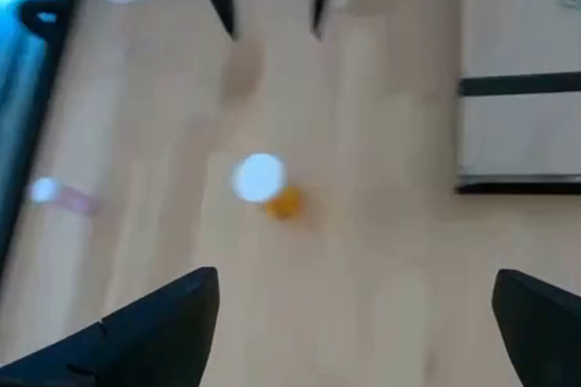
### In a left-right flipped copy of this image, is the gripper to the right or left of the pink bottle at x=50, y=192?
left

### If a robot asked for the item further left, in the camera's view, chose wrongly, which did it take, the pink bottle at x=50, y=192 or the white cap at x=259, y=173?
the white cap

